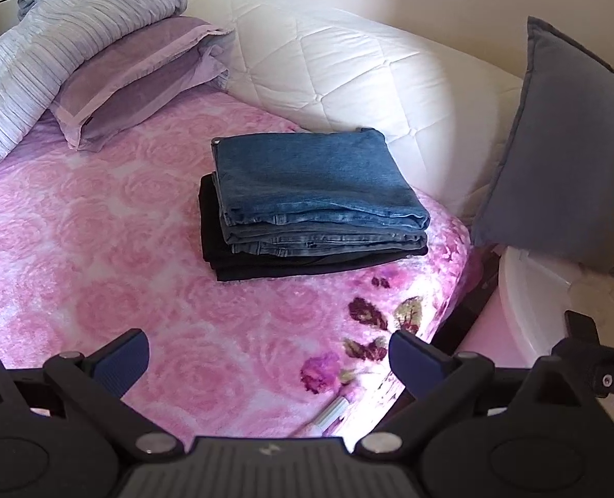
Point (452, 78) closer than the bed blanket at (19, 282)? nope
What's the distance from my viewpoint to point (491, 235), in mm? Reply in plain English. The depth is 657 mm.
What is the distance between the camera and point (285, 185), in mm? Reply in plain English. Its depth is about 553 mm.
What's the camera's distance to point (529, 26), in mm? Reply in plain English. Somewhere near 472 mm.
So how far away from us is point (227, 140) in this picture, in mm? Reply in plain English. That's 618 mm.
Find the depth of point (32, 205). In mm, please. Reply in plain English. Looks like 599 mm.
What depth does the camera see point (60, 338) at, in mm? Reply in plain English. Close to 437 mm.
